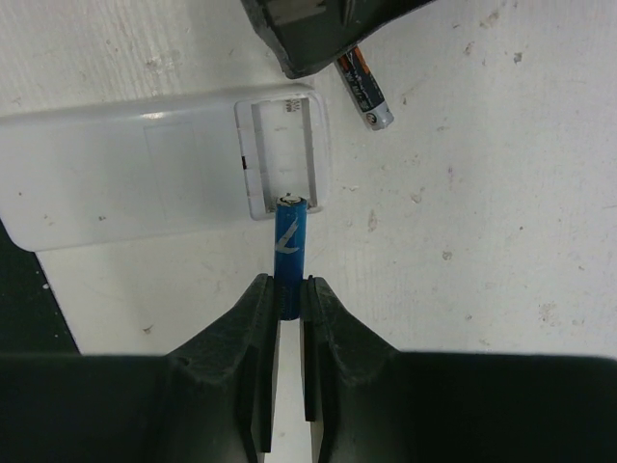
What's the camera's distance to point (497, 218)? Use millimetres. 207 millimetres
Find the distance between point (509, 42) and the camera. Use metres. 0.17 metres
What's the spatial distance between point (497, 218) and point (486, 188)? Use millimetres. 18 millimetres
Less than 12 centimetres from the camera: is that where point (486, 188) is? no
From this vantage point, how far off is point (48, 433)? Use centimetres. 3 centimetres
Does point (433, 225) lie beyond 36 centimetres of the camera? no
